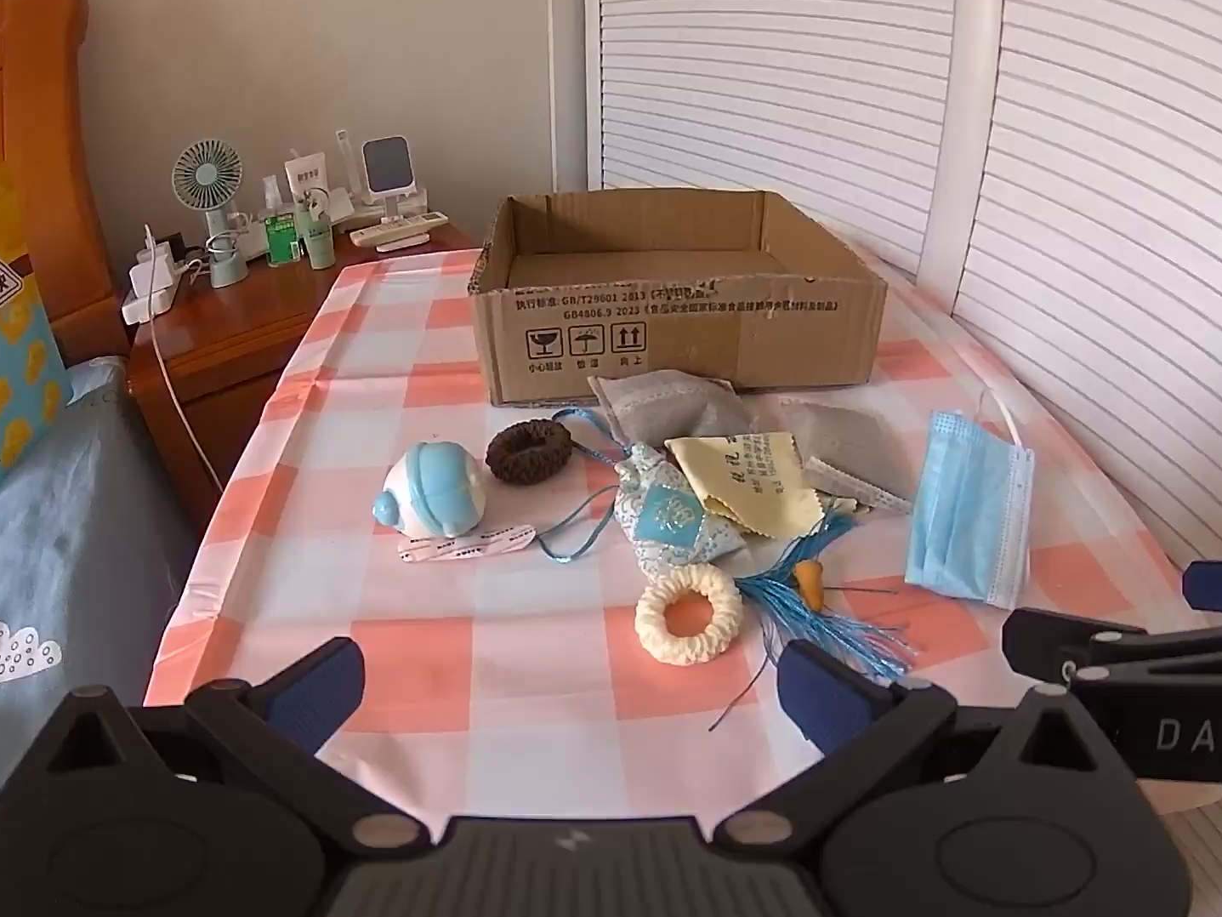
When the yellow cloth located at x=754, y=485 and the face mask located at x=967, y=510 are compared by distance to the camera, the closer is the face mask.
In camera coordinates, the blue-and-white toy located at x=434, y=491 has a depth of 28 cm.
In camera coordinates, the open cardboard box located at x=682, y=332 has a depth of 36 cm.
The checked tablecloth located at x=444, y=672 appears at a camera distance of 25 cm.
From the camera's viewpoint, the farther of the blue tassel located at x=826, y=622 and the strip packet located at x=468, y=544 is the strip packet.
